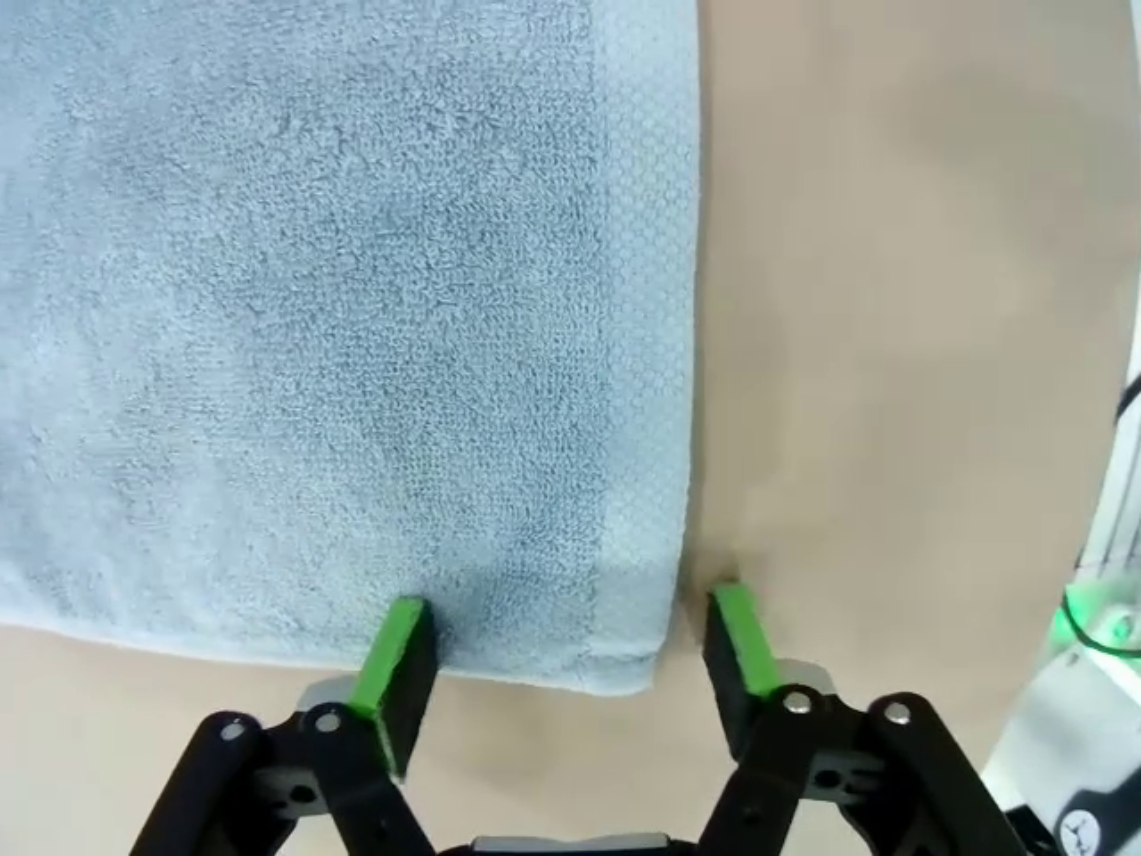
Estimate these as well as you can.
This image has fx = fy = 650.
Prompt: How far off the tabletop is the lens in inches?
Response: The camera is at 4.8 in.

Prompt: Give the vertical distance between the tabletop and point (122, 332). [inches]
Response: Its height is 0.0 in.

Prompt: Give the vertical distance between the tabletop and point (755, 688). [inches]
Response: Its height is 1.6 in.

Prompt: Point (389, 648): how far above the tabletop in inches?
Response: Its height is 0.9 in.

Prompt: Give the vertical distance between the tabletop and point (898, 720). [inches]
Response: Its height is 2.2 in.

